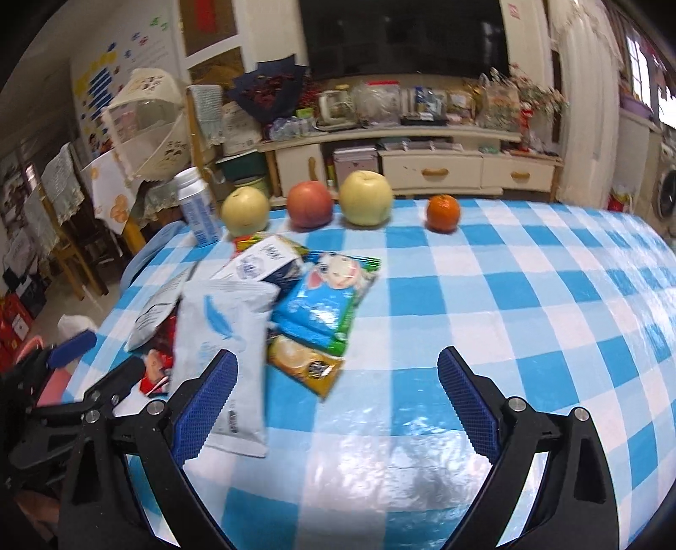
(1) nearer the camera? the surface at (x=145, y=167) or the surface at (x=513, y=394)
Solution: the surface at (x=513, y=394)
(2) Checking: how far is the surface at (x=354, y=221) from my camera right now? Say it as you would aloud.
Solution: thirty-six centimetres
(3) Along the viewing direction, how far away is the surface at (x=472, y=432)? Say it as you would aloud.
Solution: seven centimetres
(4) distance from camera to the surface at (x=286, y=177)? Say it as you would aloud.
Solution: one hundred thirty-two centimetres
